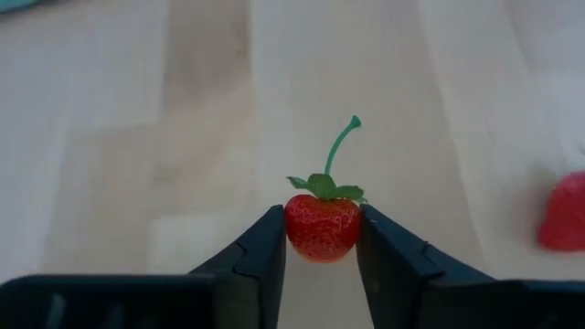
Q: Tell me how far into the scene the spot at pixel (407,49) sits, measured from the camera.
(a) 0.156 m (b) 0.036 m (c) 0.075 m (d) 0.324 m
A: a
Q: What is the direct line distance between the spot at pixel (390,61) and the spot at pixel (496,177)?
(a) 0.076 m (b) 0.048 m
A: a
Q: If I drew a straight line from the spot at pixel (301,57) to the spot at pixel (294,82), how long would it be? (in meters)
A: 0.016 m
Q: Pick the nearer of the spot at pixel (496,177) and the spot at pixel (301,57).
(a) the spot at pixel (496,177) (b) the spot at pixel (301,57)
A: a
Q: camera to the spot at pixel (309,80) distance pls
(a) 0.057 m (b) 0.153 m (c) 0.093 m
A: b
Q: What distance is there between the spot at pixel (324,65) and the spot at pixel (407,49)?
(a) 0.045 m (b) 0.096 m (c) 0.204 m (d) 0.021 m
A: a
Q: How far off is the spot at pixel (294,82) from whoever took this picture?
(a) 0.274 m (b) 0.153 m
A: b
